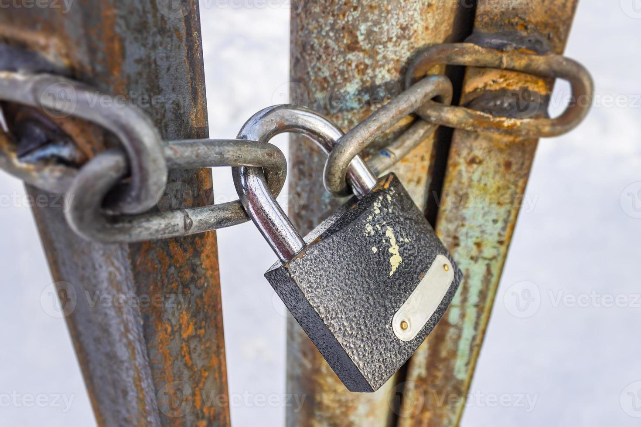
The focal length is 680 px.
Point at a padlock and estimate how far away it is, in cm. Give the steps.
Pixel: (352, 261)
Edge pixels: (266, 109), (406, 359)
Span in pixels = √((406 - 266)² + (359 - 109)²) = 287 px
True span ≈ 9.0 cm
Depth = focal length · true span / span in pixels = 680 · 9.0 / 287 = 21.3 cm
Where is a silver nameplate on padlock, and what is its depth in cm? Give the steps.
Pixel: (424, 299)
Edge pixels: (398, 338), (448, 260)
Span in pixels = √((448 - 398)² + (338 - 260)²) = 93 px
True span ≈ 3.0 cm
Depth = focal length · true span / span in pixels = 680 · 3.0 / 93 = 21.9 cm
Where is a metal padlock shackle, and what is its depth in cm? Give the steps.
Pixel: (258, 184)
Edge pixels: (270, 245), (307, 108)
Span in pixels = √((307 - 270)² + (245 - 108)²) = 142 px
True span ≈ 4.2 cm
Depth = focal length · true span / span in pixels = 680 · 4.2 / 142 = 20.1 cm
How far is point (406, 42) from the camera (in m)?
0.23
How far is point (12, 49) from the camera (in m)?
0.16
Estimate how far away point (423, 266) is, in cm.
22.6
